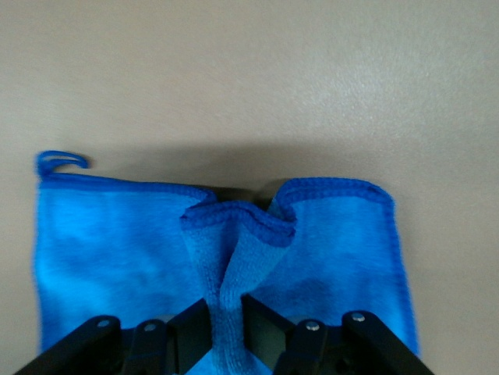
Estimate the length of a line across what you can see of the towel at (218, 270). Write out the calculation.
True span ≈ 20.7 cm
Opposite edges: (34, 253), (409, 289)
Span in pixels = √((409 - 34)² + (289 - 253)²) = 377 px
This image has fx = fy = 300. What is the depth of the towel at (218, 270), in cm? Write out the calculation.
Distance = focal length × true span / span in pixels = 300 × 20.7 / 377 = 16.5 cm
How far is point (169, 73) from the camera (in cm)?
15.7
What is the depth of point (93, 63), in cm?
16.2
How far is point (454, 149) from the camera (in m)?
0.146
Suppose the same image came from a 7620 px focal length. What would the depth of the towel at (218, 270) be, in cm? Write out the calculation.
Distance = focal length × true span / span in pixels = 7620 × 20.7 / 377 = 418.4 cm
